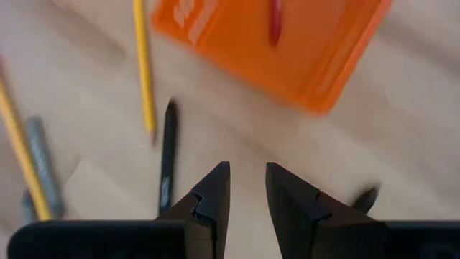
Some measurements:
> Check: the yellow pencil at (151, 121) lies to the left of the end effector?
yes
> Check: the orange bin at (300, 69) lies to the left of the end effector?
no
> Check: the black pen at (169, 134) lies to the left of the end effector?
yes
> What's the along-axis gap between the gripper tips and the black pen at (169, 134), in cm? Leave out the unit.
7.5
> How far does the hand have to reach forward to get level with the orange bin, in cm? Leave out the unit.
8.8
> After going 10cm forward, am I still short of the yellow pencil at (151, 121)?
no
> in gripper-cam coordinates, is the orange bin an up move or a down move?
up
